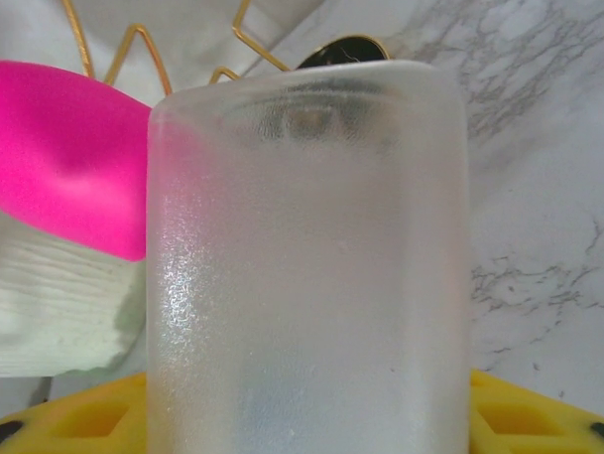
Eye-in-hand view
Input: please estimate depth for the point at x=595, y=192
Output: 7.8 inches
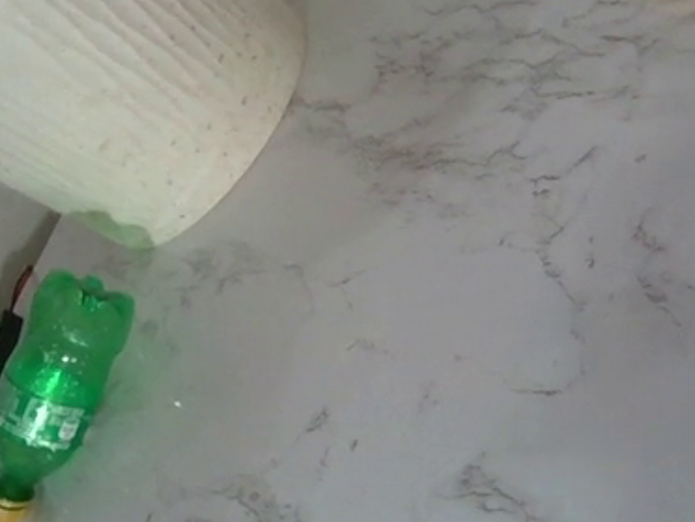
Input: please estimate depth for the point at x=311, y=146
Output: 17.4 inches
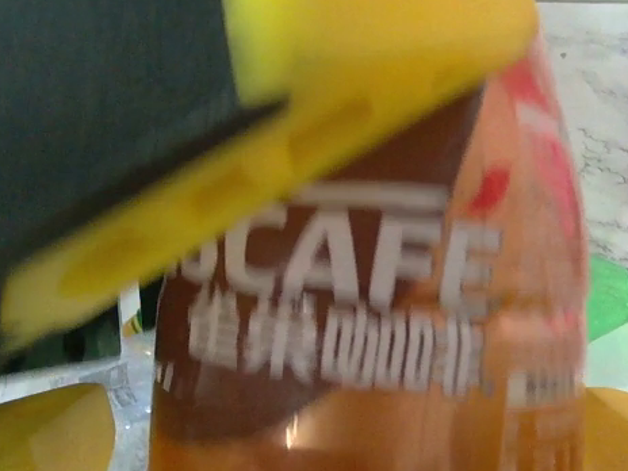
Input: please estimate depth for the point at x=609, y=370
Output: 10.7 inches
